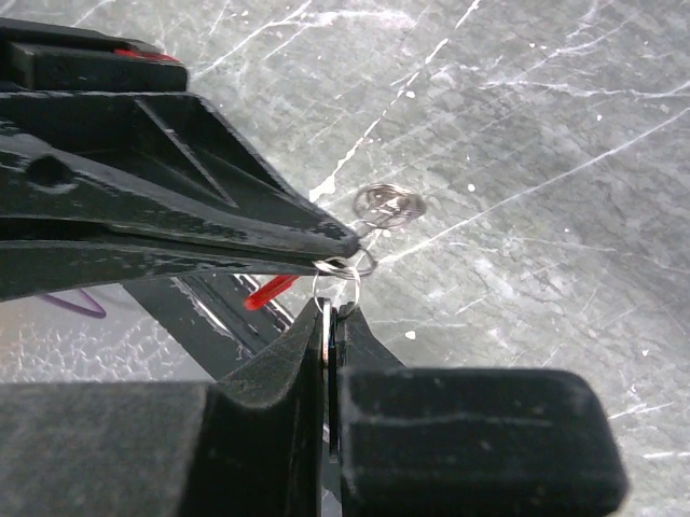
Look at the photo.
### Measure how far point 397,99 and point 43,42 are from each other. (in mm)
The distance of point 397,99 from point 43,42 is about 351 mm.

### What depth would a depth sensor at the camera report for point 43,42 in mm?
Point 43,42 has a depth from the camera of 116 mm.

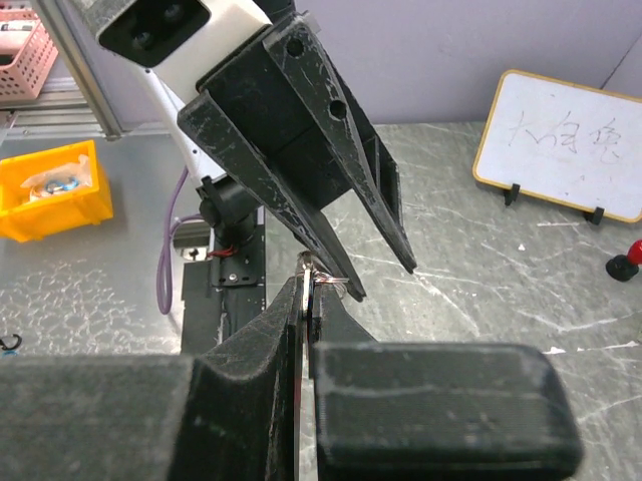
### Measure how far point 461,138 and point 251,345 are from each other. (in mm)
The distance of point 461,138 from point 251,345 is about 823 mm.

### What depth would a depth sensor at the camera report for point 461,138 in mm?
Point 461,138 has a depth from the camera of 817 mm.

